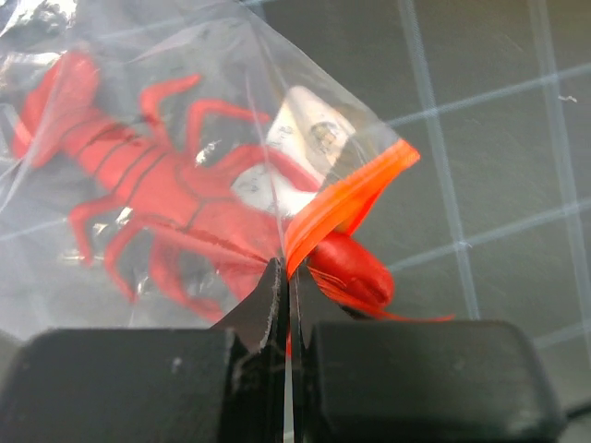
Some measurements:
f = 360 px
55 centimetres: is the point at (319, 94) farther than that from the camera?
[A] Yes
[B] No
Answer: B
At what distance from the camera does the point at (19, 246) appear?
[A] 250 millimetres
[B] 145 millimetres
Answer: A
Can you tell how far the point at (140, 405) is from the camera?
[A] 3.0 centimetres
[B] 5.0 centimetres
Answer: A
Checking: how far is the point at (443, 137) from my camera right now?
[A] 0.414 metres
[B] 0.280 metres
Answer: B
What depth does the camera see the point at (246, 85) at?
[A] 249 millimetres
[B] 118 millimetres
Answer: A
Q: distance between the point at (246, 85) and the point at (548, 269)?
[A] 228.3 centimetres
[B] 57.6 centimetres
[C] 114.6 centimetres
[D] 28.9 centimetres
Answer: D
